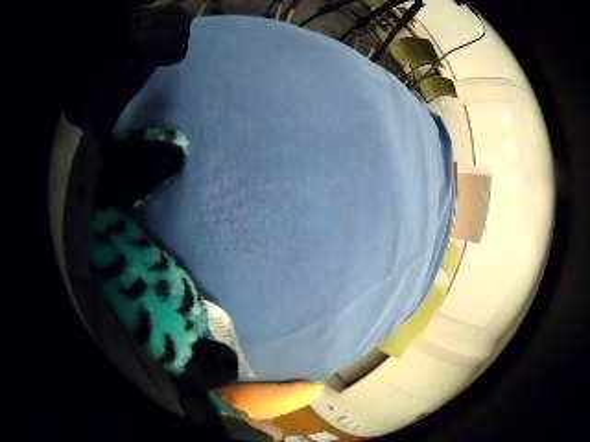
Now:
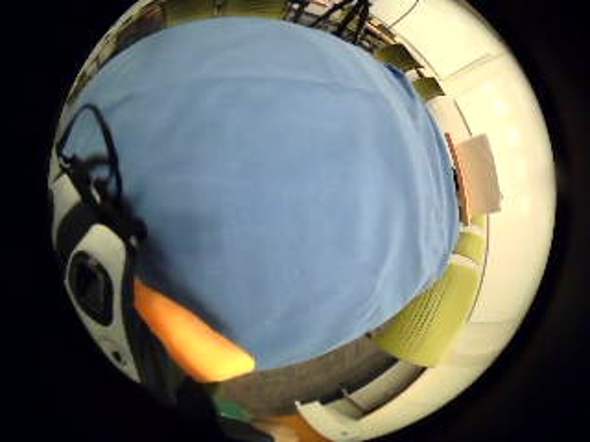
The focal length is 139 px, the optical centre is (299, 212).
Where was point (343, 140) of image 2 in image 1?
[368, 330]
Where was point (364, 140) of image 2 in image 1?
[382, 317]
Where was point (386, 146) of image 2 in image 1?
[397, 302]
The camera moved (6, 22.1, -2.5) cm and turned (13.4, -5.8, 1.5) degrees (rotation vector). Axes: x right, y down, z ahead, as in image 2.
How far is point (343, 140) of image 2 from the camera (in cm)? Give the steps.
Match in image 1: (368, 330)
Lens distortion: too large to triangulate
Depth ≈ 10.3 cm
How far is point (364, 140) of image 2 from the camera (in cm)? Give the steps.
Match in image 1: (382, 317)
Lens distortion: too large to triangulate
Depth ≈ 11.0 cm
